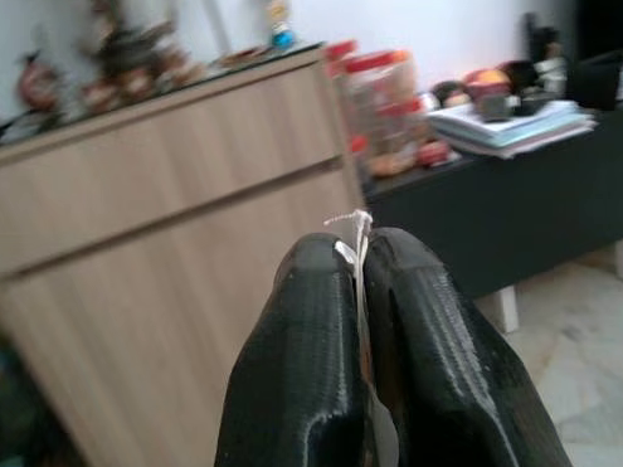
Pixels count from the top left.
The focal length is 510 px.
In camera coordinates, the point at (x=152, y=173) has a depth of 29.1 inches.
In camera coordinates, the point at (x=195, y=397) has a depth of 34.7 inches.
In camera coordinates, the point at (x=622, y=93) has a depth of 43.6 inches.
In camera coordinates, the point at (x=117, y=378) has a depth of 32.7 inches.
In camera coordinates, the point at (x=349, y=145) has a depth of 31.8 inches.
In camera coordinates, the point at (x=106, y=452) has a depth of 34.3 inches.
